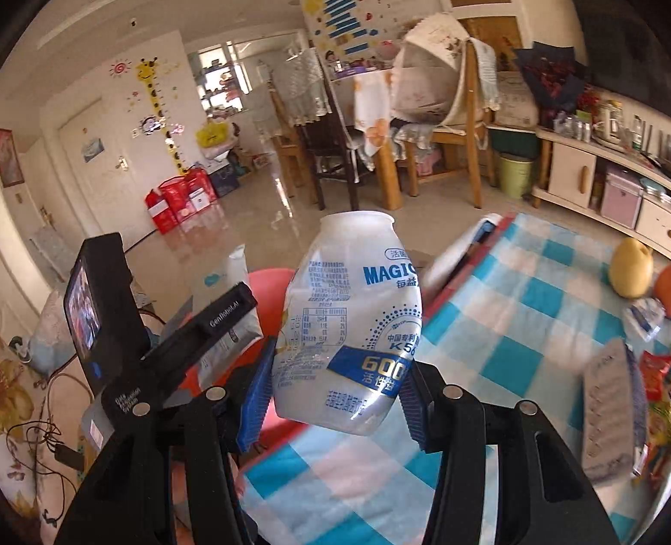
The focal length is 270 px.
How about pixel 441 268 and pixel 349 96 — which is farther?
pixel 349 96

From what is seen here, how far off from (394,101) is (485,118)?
1.854ft

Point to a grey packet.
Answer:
(608,412)

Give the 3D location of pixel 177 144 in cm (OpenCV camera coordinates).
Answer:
(-185.2, -149.6, 244.4)

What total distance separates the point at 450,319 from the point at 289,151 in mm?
1784

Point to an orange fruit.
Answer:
(670, 288)

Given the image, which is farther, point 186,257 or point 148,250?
point 148,250

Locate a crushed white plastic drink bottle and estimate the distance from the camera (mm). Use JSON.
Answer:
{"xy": [345, 318], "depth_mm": 101}

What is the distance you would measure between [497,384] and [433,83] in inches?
53.64

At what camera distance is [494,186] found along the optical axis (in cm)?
139.8

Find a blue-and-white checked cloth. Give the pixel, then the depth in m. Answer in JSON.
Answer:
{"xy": [509, 335], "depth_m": 0.237}

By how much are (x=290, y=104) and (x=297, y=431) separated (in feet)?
4.546

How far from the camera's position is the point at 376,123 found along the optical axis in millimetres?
1139

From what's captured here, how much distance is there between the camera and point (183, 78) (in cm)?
212.3

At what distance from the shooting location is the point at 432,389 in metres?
0.077

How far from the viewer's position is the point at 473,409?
0.202 ft

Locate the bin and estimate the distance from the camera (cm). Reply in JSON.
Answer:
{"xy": [272, 279], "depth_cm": 35.7}

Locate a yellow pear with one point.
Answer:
(629, 270)

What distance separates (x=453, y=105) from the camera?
97.3cm

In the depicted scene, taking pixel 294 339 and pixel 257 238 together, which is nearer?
pixel 294 339

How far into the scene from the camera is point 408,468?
0.169 m

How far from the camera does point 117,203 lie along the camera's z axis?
88.57 inches

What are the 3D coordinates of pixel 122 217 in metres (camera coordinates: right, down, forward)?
(-2.523, -0.654, 2.340)
